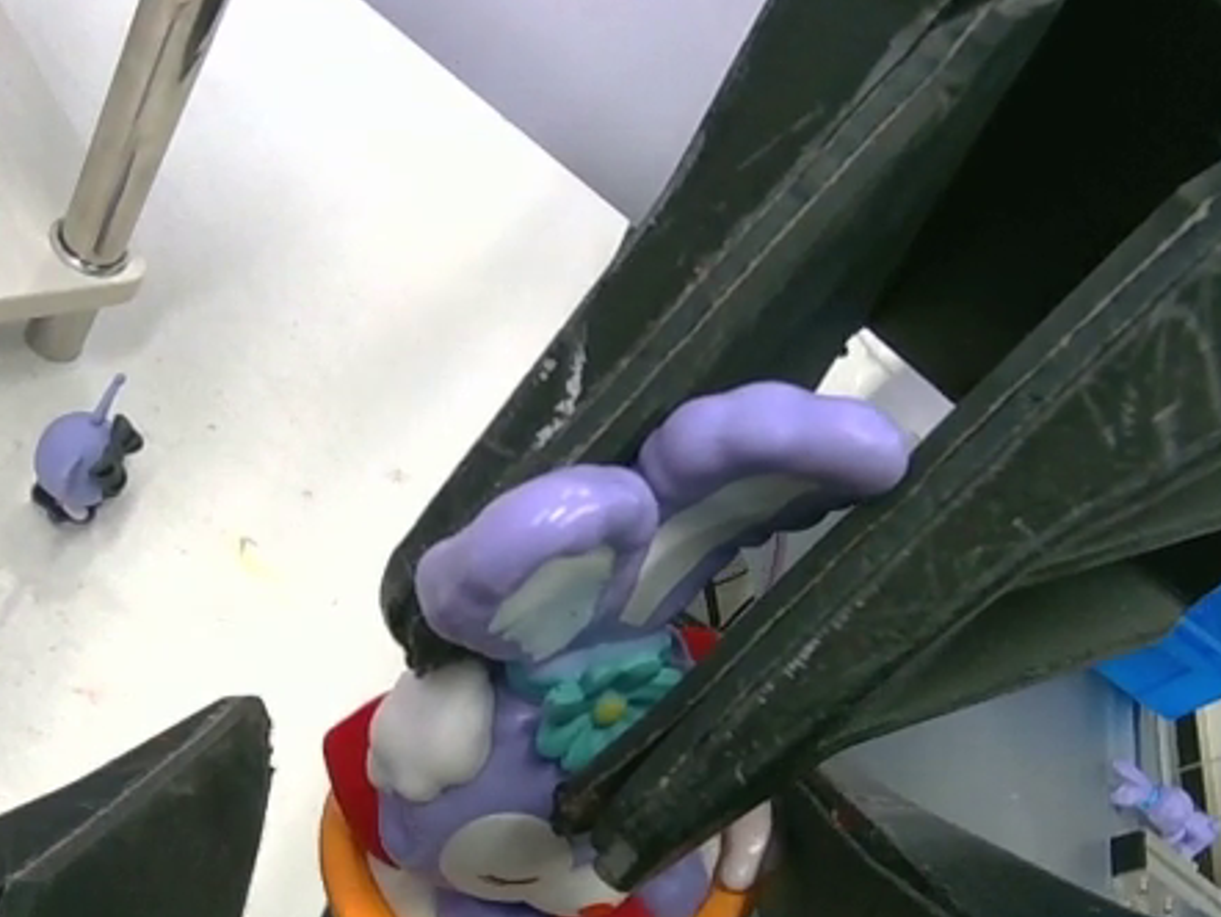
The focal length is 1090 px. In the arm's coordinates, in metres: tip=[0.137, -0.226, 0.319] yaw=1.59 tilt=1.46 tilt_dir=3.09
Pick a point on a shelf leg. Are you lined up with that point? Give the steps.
Shelf leg: at (136, 131)
Going straight down, the gripper lands at: (502, 731)
Gap right in the image ≈ -0.066 m
Gap up in the image ≈ 0.277 m
Image right, in the arm's axes = (cos(yaw), sin(yaw)) = (cos(1.59), sin(1.59)) = (-0.019, 1.000)
Image up, in the arm's axes = (-sin(yaw), cos(yaw)) = (-1.000, -0.019)
Move = gap right * image right + gap up * image up = -0.066 * (-0.019, 1.000) + 0.277 * (-1.000, -0.019) = (-0.276, -0.071) m
New position = tip + move = (0.137, -0.226) + (-0.276, -0.071) = (-0.139, -0.297) m
Length of the move = sqrt((-0.276)^2 + (-0.071)^2) = 0.285 m
Lined up (within 0.02 m)? 0.285 >= 0.02, so no
